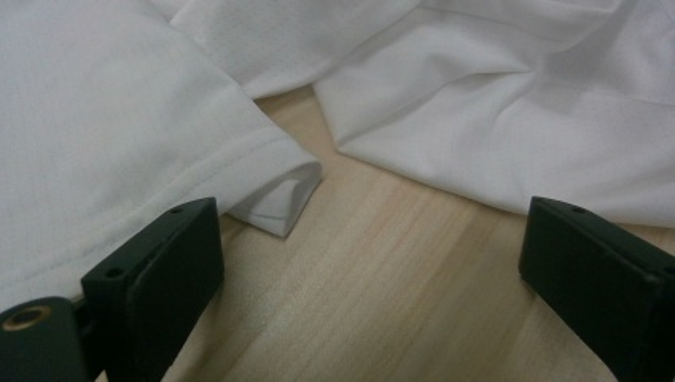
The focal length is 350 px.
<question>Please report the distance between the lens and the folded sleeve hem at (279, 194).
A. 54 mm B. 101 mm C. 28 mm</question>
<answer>B. 101 mm</answer>
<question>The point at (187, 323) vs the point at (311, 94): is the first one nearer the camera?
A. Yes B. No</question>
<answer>A. Yes</answer>
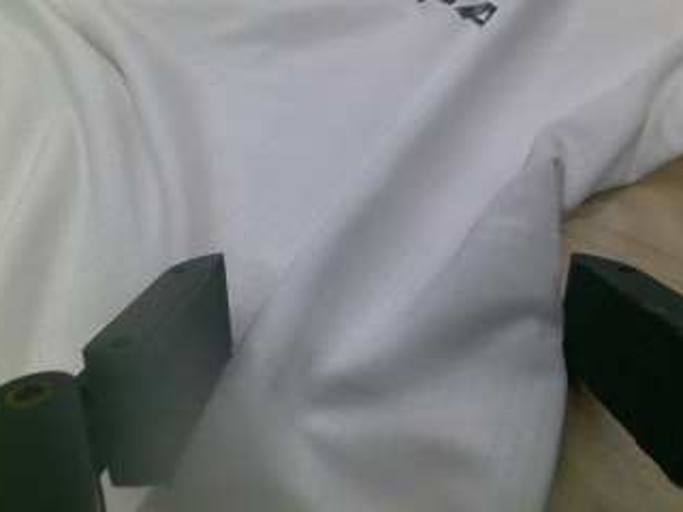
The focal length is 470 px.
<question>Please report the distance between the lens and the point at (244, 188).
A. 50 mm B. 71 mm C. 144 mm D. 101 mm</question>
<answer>C. 144 mm</answer>
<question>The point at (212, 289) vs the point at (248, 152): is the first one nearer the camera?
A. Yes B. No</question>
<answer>A. Yes</answer>
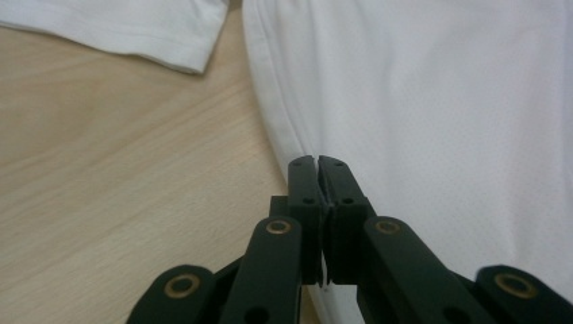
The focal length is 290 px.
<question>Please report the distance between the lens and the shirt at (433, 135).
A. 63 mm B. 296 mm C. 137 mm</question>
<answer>C. 137 mm</answer>
